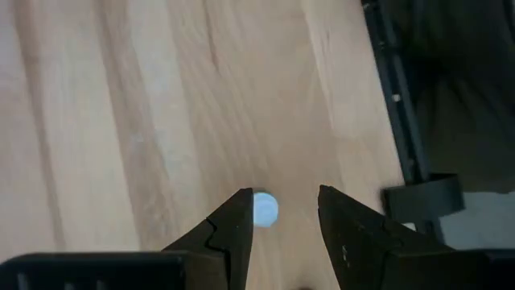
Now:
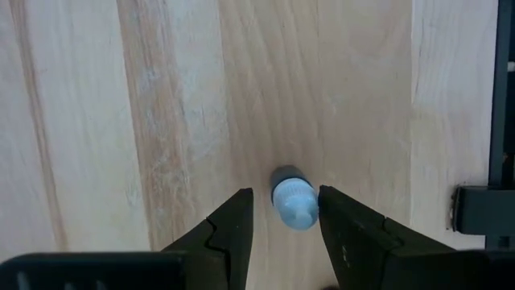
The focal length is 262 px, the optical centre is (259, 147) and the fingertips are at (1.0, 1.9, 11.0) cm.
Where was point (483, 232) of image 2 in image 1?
[410, 221]
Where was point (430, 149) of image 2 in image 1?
[355, 164]
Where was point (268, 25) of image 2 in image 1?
[219, 94]
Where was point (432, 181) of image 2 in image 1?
[363, 189]
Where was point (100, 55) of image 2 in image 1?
[98, 129]
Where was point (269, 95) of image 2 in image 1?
[227, 140]
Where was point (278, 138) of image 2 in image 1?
[239, 173]
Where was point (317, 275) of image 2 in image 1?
[286, 275]
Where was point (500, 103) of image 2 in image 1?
[395, 123]
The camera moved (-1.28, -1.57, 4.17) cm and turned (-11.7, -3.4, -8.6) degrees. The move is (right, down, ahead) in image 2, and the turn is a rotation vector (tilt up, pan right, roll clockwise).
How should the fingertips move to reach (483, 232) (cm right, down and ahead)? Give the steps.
Match in image 1: (410, 221)
Lens distortion: small
Without the rotation = (410, 221) rotated by (11.7, 3.4, 8.6) degrees = (415, 190)
Shift in x = 415 - 483 = -68 px
Pixels from centre = 415 - 259 = 156 px
Depth = (focal length × move right - pixels from centre × move ahead) / shift = (262 × (-1.28) - 156 × 4.17) / (-68) = (-335.36 - 650.52) / (-68) = -985.88 / (-68) = 14.5 cm
Right of the camera ≈ 12.6 cm
Down from the camera ≈ 4.8 cm
Offset = (right, down, depth) - fingertips = (12.6, 4.8, 14.5) - (1.0, 1.9, 11.0) = (11.6, 2.9, 3.5) cm
Between the fingers? no
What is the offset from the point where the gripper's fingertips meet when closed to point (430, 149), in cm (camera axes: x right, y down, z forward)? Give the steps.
Match in image 1: (355, 164)
Lens distortion: small
Without the rotation = (355, 164) rotated by (11.7, 3.4, 8.6) degrees = (374, 126)
Shift in x = 374 - 430 = -56 px
Pixels from centre = 374 - 259 = 115 px
Depth = (focal length × move right - pixels from centre × move ahead) / shift = (262 × (-1.28) - 115 × 4.17) / (-56) = (-335.36 - 479.55) / (-56) = -814.91 / (-56) = 14.6 cm
Right of the camera ≈ 9.7 cm
Down from the camera ≈ 0.1 cm
Offset = (right, down, depth) - fingertips = (9.7, 0.1, 14.6) - (1.0, 1.9, 11.0) = (8.7, -1.8, 3.6) cm
Between the fingers? no
